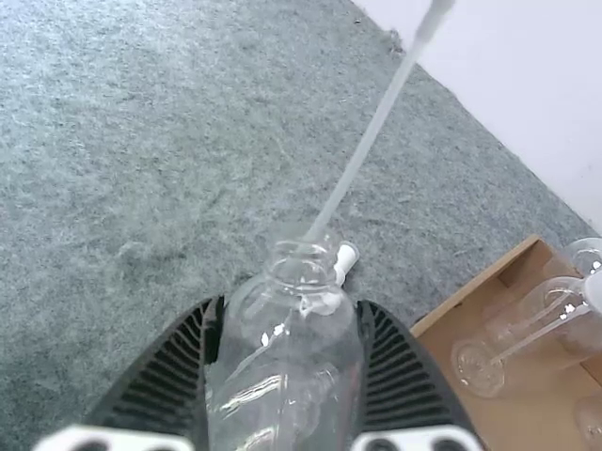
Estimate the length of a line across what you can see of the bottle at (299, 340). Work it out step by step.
Physical size ≈ 4.1 cm
Endpoints: (220, 340), (359, 340)
Size in pixels = 359 − 220 = 139 px
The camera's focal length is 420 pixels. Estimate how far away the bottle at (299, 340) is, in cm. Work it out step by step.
Distance = focal length × physical size ÷ size in pixels = 420 × 4.1 ÷ 139 = 12.4 cm
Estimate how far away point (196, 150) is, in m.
0.312
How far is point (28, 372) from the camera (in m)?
0.203
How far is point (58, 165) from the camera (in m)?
0.268
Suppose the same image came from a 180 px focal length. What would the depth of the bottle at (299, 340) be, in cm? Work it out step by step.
Distance = focal length × physical size ÷ size in pixels = 180 × 4.1 ÷ 139 = 5.3 cm
